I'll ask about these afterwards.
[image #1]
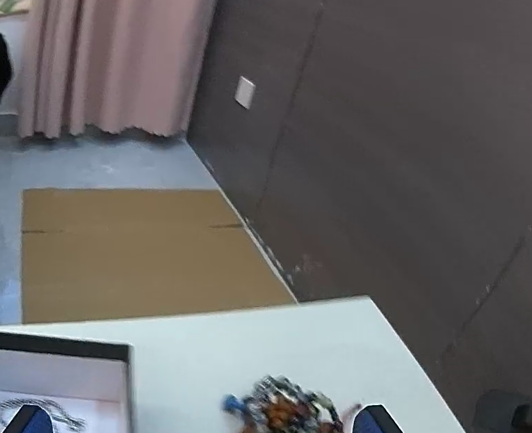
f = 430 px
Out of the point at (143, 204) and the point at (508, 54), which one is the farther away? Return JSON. {"estimate": "point at (143, 204)"}
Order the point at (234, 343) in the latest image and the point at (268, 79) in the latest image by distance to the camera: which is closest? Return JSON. {"estimate": "point at (234, 343) in the latest image"}
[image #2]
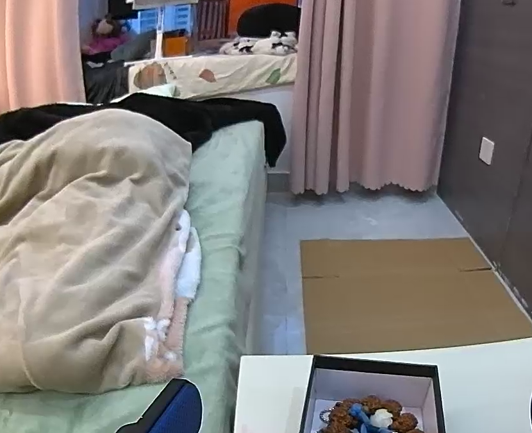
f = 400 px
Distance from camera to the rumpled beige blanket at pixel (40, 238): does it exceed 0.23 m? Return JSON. {"estimate": true}
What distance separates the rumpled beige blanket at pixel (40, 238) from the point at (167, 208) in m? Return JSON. {"estimate_m": 0.21}
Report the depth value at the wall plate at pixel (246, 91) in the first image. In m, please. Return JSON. {"estimate_m": 1.40}
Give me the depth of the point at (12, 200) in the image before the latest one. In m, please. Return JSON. {"estimate_m": 1.14}
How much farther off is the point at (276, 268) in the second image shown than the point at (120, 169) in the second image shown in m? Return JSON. {"estimate_m": 0.70}
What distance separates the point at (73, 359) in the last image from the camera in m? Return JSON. {"estimate_m": 0.33}
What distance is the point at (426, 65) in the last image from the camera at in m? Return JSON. {"estimate_m": 1.47}
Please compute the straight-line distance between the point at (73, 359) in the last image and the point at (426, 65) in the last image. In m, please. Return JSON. {"estimate_m": 1.60}
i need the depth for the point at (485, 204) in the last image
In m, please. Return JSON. {"estimate_m": 1.31}
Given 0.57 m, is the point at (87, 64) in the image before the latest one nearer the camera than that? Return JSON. {"estimate": false}
